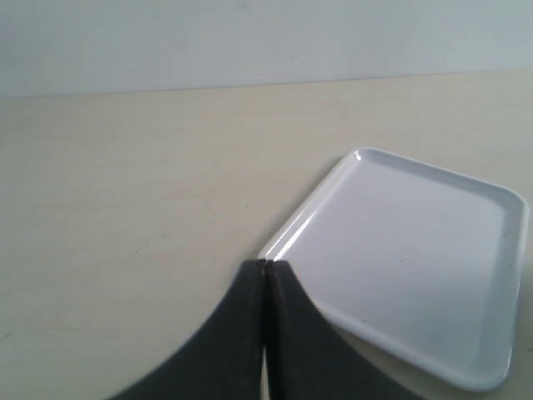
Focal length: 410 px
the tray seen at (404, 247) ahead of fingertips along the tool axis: 0.24 meters
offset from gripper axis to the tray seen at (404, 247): right 0.13 meters; down 0.12 meters
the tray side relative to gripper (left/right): right
